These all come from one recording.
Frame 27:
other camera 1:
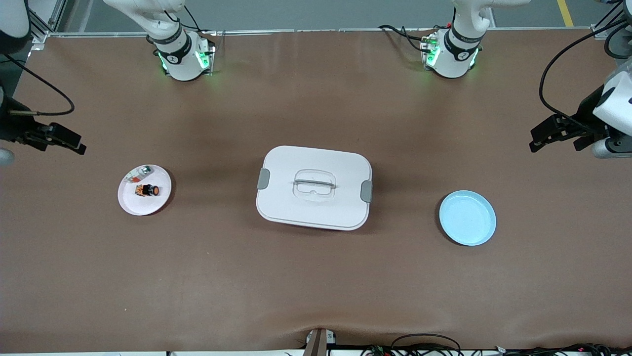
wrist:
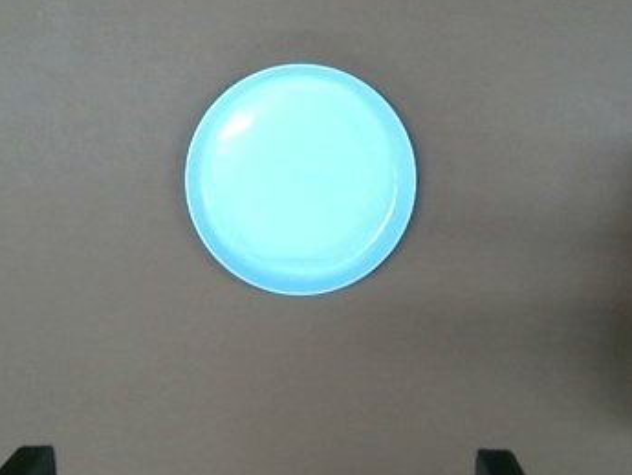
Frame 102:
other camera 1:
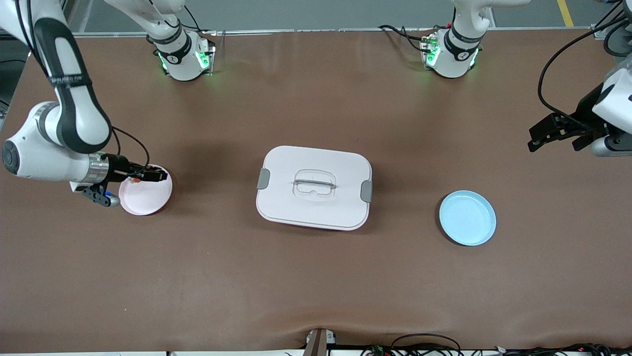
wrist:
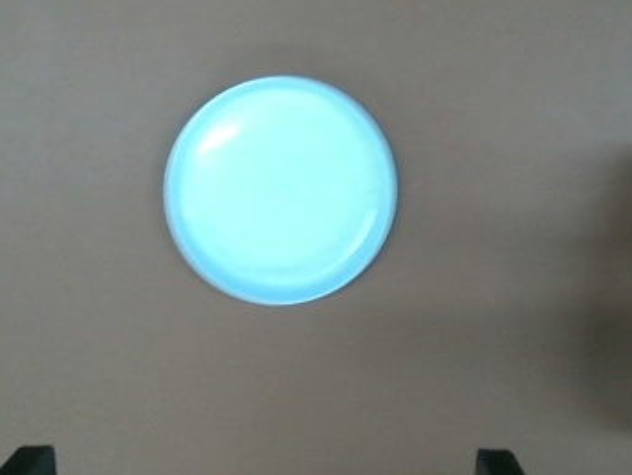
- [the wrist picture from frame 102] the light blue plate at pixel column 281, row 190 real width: 19.1 centimeters
